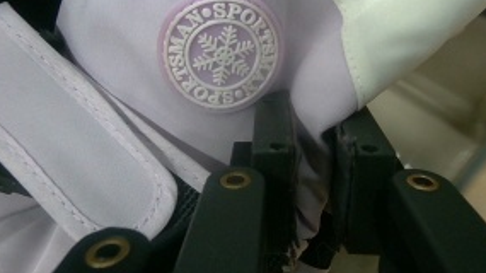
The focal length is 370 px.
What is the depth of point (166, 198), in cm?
8.1
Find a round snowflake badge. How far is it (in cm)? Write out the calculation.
Position in the image: (219, 38)
Endpoints: (161, 52), (278, 52)
Apparent size = 278 - 161 = 117 px
Physical size ≈ 2.8 cm
Distance from the camera = focal length · physical size / apparent size = 370 · 2.8 / 117 = 8.9 cm
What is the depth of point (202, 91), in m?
0.090
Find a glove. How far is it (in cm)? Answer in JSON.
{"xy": [237, 0], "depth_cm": 8.5}
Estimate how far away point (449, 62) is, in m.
0.252
